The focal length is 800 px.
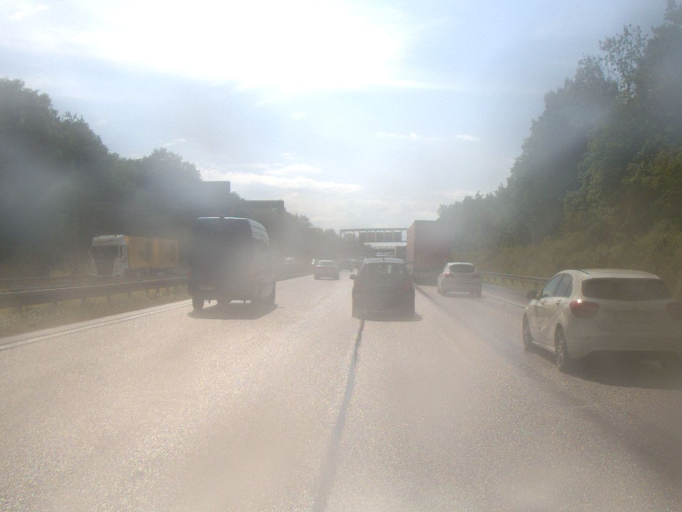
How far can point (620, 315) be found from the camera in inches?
404

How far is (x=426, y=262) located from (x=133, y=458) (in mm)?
47591

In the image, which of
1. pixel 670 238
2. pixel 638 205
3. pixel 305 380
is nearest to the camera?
pixel 305 380

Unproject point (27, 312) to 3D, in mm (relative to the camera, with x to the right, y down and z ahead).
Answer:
(-7149, 1228, 18826)

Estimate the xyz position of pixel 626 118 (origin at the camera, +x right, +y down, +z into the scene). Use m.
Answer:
(18.13, -8.28, 49.81)

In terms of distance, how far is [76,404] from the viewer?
8.67 meters

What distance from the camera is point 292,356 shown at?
13080 millimetres

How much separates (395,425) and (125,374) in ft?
15.4

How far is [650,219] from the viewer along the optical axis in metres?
46.2

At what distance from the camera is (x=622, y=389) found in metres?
9.58

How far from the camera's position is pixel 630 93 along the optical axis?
180 feet

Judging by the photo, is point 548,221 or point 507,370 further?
point 548,221

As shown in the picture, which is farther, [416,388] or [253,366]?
[253,366]

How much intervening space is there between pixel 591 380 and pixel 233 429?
517 cm

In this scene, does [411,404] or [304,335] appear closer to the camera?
[411,404]

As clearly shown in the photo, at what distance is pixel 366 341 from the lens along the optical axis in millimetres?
15583

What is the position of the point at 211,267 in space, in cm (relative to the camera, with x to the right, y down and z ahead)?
(-359, 30, 2251)

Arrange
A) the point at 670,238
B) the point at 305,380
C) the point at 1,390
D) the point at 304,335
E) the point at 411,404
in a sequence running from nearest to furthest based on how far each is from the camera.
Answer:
the point at 411,404 → the point at 1,390 → the point at 305,380 → the point at 304,335 → the point at 670,238

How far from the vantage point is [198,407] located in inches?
333

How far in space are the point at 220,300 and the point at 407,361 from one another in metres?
11.0

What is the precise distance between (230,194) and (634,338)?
224 ft

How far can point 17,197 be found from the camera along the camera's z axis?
6743cm

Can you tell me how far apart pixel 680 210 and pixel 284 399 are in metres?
38.8
